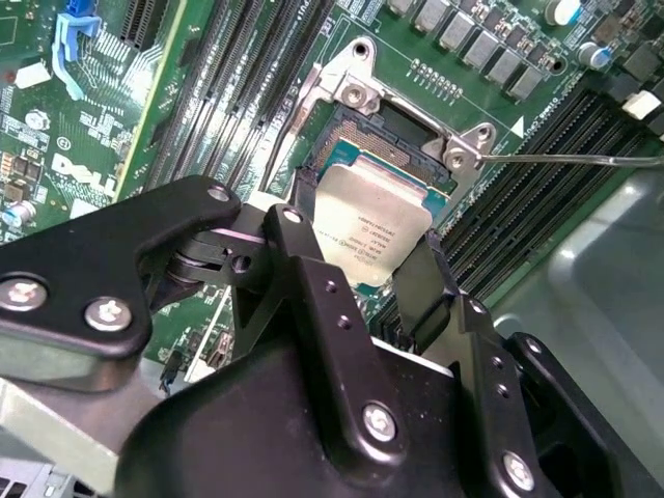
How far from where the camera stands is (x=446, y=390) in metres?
0.09

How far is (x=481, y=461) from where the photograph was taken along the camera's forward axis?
6.8cm

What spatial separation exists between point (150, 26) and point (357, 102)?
0.07 meters

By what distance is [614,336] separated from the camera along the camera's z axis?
0.481ft

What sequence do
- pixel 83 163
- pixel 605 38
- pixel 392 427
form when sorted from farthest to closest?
pixel 83 163, pixel 605 38, pixel 392 427

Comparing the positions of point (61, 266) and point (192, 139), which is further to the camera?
point (192, 139)

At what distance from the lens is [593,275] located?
166 millimetres

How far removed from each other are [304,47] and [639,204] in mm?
145

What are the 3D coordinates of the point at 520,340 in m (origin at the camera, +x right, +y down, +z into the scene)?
(0.054, 0.027, 0.116)

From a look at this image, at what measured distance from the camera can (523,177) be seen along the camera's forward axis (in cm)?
16.4

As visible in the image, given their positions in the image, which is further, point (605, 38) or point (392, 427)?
point (605, 38)

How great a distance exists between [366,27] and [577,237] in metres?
0.13

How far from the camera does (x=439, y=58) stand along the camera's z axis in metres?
0.14

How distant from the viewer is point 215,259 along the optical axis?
103 millimetres

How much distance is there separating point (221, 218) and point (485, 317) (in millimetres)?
78

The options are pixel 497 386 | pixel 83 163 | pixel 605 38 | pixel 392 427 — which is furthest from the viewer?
pixel 83 163

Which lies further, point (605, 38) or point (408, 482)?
point (605, 38)

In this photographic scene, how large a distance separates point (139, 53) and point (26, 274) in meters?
0.11

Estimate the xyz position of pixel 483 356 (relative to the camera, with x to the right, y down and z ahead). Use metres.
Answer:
(0.035, 0.025, 0.094)

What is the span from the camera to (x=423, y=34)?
138 mm

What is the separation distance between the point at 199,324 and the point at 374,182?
0.407 feet

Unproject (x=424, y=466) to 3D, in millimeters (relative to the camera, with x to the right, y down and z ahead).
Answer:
(16, 37, 68)

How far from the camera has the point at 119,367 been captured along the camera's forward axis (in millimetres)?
59
